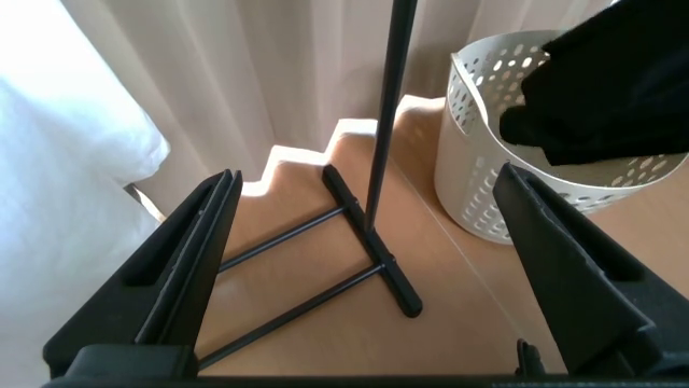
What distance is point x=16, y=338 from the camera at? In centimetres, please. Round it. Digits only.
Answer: 35
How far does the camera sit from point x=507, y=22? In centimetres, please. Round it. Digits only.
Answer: 93
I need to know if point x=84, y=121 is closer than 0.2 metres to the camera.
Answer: no
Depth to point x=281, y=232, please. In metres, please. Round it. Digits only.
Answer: 0.85
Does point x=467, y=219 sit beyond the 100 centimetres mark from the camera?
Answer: no
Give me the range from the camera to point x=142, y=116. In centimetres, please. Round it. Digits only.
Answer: 48
